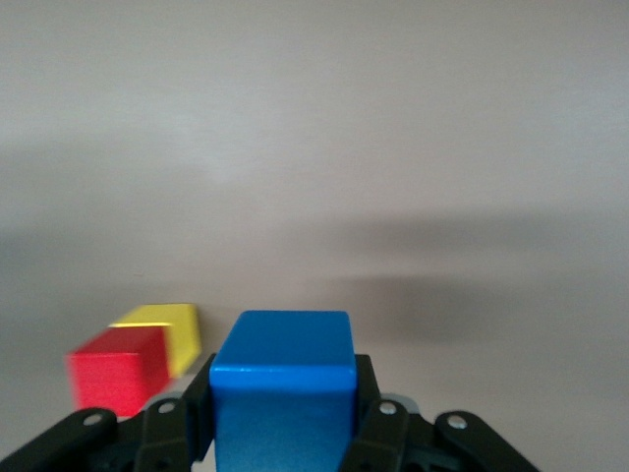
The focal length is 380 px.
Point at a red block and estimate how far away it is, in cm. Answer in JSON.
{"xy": [119, 369], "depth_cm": 26.1}
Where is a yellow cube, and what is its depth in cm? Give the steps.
Pixel: (178, 319)
Endpoints: (140, 305), (198, 354)
Apparent size = sqrt((198 - 140)^2 + (354 - 305)^2) = 76 px
Physical size ≈ 6.9 cm
Depth = focal length * physical size / apparent size = 380 * 6.9 / 76 = 34.5 cm
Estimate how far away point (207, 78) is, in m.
0.31
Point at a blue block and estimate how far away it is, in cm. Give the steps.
Pixel: (282, 371)
Endpoints: (212, 391), (355, 391)
Apparent size = 355 - 212 = 143 px
Physical size ≈ 4.7 cm
Depth = focal length * physical size / apparent size = 380 * 4.7 / 143 = 12.5 cm
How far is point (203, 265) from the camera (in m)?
0.34
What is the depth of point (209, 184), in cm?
32.9
